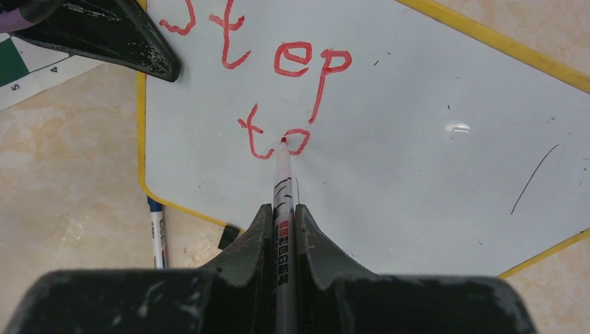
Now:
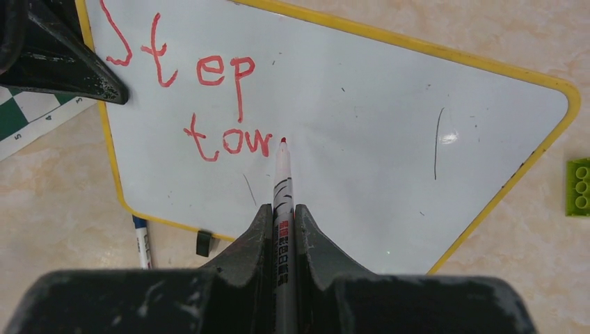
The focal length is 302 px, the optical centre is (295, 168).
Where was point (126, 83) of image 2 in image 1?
[179, 56]
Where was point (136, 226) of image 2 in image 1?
[151, 209]
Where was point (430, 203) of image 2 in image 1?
[494, 235]
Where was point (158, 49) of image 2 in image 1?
[232, 21]
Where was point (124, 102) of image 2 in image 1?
[173, 79]
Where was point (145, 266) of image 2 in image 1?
[158, 254]
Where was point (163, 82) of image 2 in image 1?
[228, 62]
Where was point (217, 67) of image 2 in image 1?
[303, 56]
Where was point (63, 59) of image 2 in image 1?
[105, 15]
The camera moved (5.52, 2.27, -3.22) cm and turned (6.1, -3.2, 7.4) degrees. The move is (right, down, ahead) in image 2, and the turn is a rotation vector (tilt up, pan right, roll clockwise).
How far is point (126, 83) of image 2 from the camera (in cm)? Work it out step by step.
In image 1: (179, 56)
Lens distortion: small
With the camera's turn undone = (179, 56) rotated by (-6.1, 3.2, -7.4) degrees = (190, 107)
Parallax in x = 190 - 126 = 64 px
Pixels from centre = 190 - 295 = -105 px
Depth = (focal length * move right - pixels from centre * move ahead) / parallax = (302 * 5.52 - (-105) * (-3.22)) / 64 = (1667.04 - 338.1) / 64 = 1328.94 / 64 = 20.8 cm
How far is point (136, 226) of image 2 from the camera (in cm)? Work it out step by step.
In image 1: (151, 209)
Lens distortion: small
With the camera's turn undone = (151, 209) rotated by (-6.1, 3.2, -7.4) degrees = (177, 258)
Parallax in x = 177 - 136 = 41 px
Pixels from centre = 177 - 295 = -118 px
Depth = (focal length * move right - pixels from centre * move ahead) / parallax = (302 * 5.52 - (-118) * (-3.22)) / 41 = (1667.04 - 379.96) / 41 = 1287.08 / 41 = 31.4 cm
